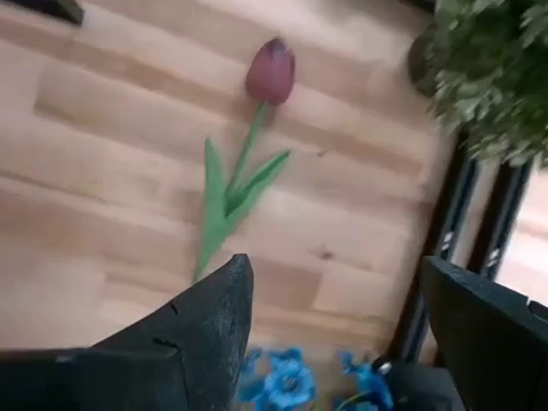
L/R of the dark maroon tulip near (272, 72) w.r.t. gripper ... Left.
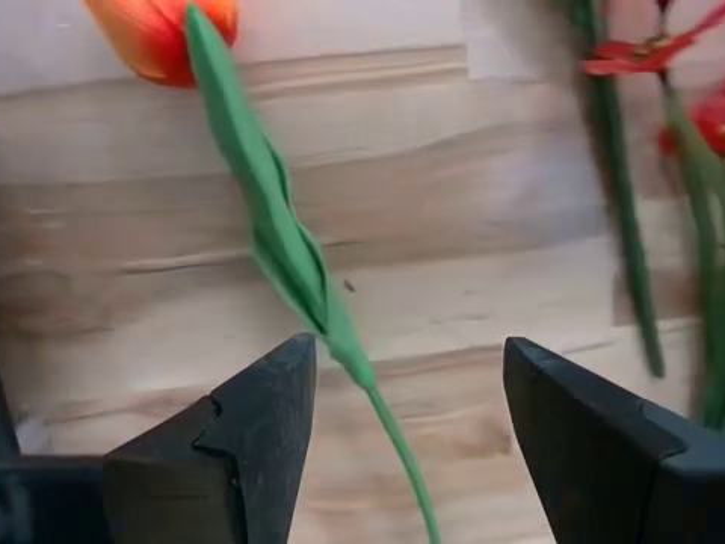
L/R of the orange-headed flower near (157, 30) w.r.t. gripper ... Left.
